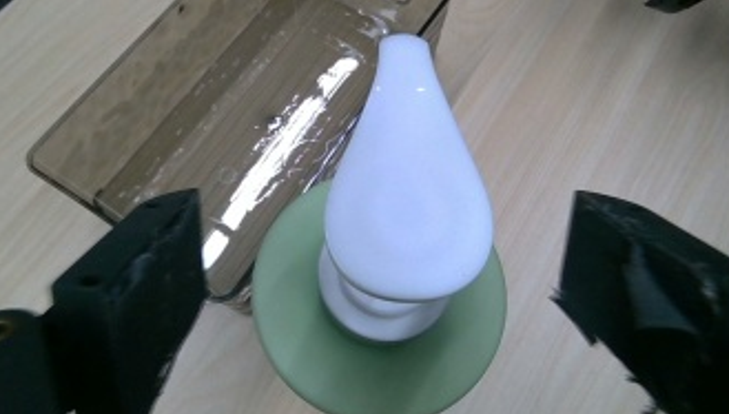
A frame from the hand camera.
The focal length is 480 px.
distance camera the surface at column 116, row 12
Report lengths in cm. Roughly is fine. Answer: Approx. 40cm
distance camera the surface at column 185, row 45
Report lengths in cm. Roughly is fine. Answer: Approx. 34cm
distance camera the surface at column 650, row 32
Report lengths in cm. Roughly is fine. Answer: Approx. 41cm
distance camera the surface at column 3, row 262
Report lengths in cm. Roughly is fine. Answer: Approx. 33cm
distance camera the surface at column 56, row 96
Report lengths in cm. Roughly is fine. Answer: Approx. 37cm
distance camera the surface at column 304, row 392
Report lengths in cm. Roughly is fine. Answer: Approx. 14cm
